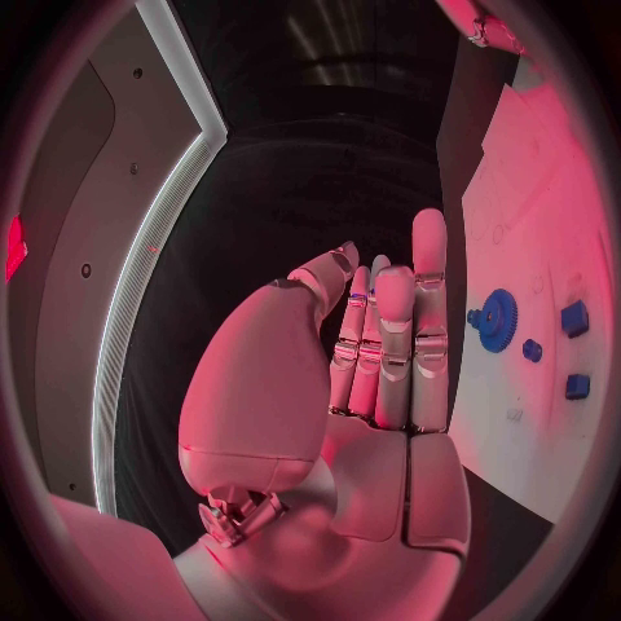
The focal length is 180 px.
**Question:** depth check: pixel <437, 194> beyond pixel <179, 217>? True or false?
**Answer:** false

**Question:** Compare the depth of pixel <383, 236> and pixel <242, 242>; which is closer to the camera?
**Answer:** pixel <383, 236>

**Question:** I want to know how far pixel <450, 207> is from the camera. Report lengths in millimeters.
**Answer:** 323 mm

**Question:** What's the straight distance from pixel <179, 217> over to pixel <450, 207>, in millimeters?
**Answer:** 1620 mm

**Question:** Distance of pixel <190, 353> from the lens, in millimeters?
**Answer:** 690 mm

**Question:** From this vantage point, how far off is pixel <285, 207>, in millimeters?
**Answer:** 750 mm

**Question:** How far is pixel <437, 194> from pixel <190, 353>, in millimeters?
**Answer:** 1259 mm

